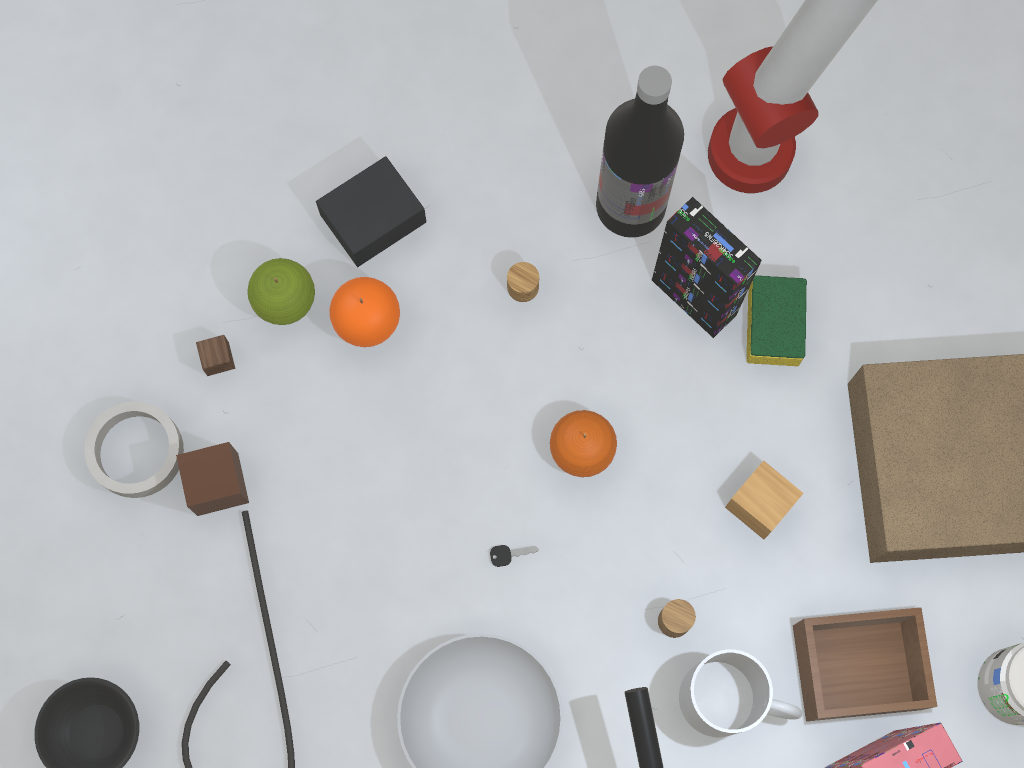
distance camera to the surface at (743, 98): 5.1 ft
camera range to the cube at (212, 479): 5.1 ft
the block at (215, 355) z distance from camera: 5.3 ft
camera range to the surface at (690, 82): 5.7 ft
